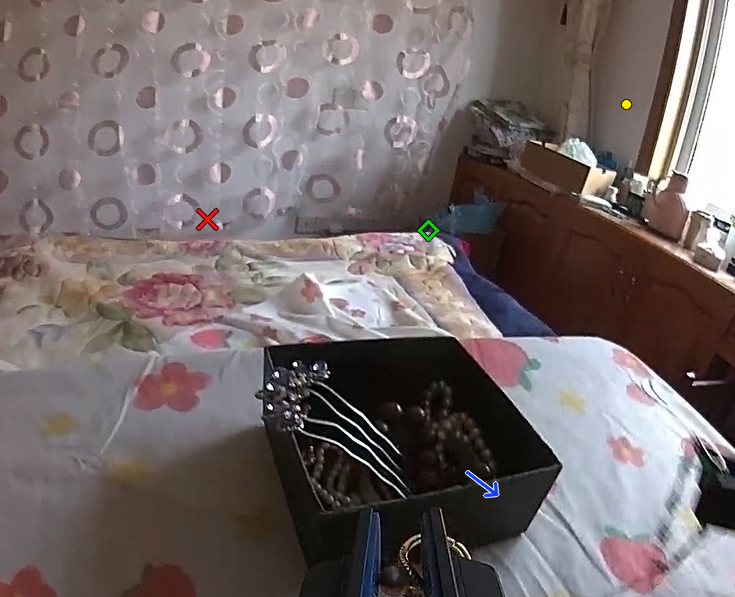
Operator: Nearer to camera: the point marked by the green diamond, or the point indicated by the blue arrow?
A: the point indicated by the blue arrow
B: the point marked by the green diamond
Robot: A
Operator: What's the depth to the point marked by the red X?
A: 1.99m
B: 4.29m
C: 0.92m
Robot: A
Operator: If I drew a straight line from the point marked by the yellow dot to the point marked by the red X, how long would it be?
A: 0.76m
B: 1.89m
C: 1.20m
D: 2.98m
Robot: B
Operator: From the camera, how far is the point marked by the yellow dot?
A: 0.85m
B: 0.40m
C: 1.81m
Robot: C
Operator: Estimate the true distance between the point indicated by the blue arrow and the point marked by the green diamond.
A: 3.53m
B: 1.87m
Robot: B
